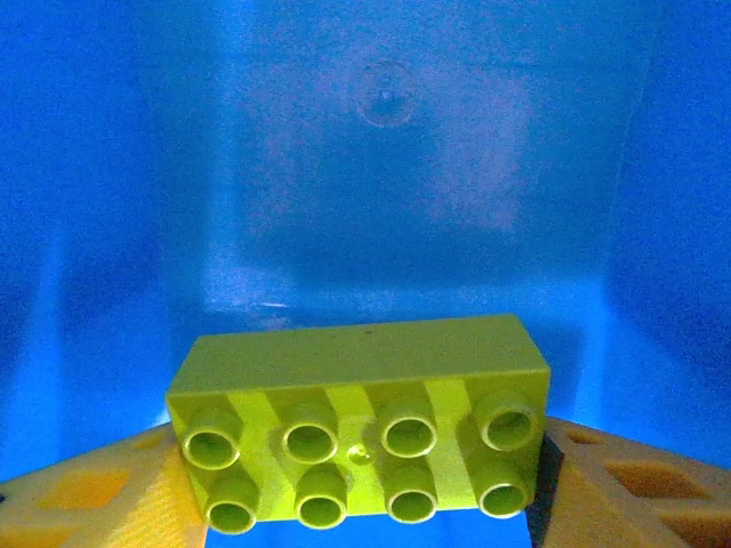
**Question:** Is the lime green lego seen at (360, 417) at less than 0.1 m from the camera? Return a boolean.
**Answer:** True

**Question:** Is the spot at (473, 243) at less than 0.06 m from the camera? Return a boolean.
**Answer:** False

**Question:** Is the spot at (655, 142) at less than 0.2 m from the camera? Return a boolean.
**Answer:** True

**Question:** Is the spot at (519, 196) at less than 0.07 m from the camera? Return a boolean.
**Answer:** False

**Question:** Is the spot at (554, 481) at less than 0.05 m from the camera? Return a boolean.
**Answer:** False

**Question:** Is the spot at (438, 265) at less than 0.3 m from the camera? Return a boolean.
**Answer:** True

